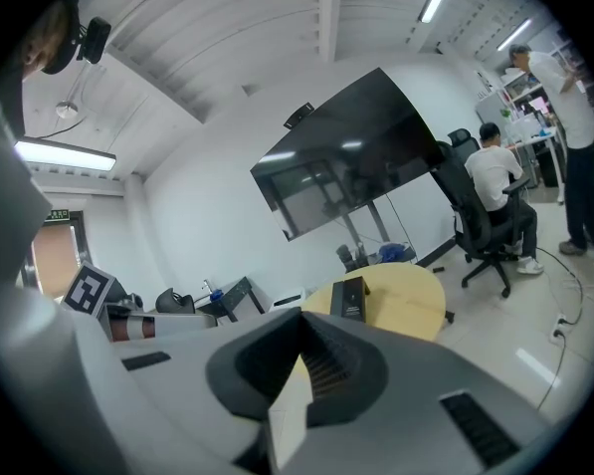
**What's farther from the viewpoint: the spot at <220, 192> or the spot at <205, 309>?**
The spot at <220, 192>

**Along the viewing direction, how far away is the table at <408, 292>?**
391mm

